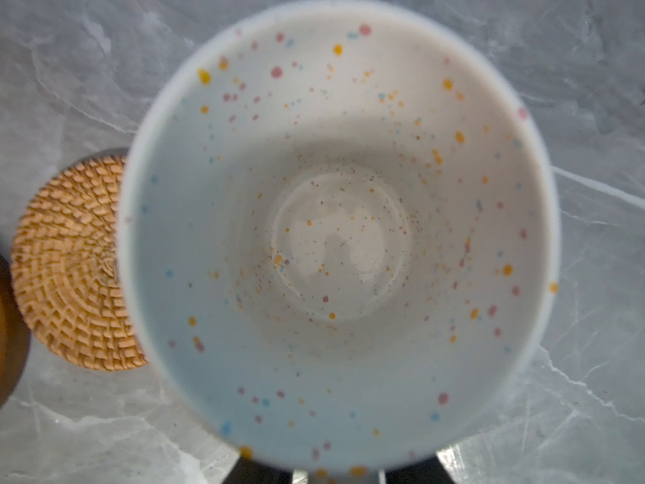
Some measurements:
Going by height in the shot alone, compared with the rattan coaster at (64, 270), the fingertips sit lower.
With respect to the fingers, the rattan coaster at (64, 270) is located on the left.
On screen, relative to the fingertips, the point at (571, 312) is higher.
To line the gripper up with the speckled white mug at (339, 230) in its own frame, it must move 2.7 centimeters up.
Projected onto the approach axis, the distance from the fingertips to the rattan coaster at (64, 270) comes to 6.4 centimeters.
